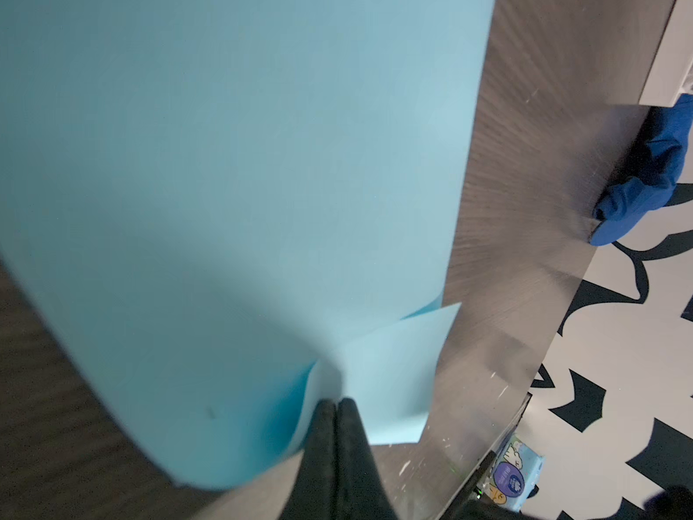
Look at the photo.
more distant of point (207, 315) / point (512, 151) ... point (512, 151)
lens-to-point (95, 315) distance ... 42 millimetres
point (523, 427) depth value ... 678 millimetres
